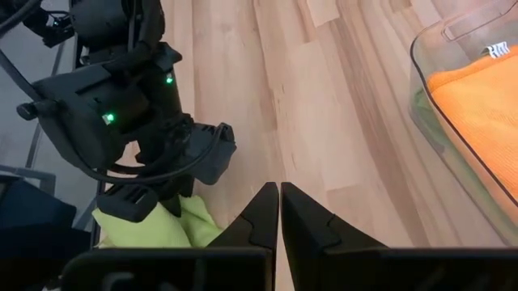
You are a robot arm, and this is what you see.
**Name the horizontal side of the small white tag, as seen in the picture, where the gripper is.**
Left.

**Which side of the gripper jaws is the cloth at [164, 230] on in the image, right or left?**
Left.

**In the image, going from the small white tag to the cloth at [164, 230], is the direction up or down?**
Down.

